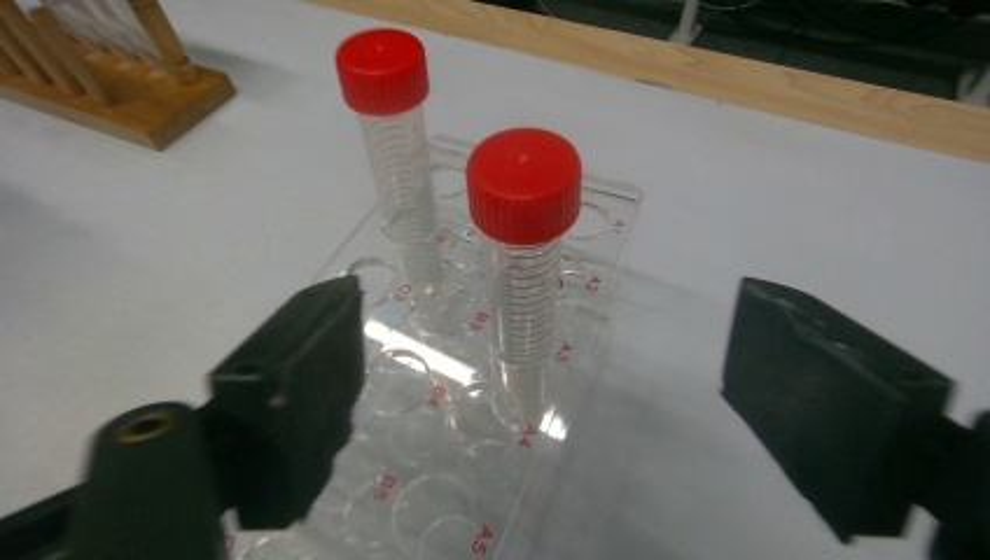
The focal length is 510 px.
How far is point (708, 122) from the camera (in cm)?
30.0
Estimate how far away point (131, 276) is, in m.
0.244
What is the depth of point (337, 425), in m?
0.078
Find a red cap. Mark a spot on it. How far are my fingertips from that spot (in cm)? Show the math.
Where the fingertips would meet: at (534, 309), depth ≈ 11.2 cm
Red cap: at (524, 164), depth ≈ 8.8 cm
Forward = object depth - fingertip depth = 8.8 - 11.2 = -2.4 cm
Right of the fingertips ≈ -0.4 cm
Down from the fingertips ≈ -2.6 cm
Distance = √(forward² + right² + down²) = √((-2.4)² + (-0.4)² + (-2.6)²) = 3.6 cm
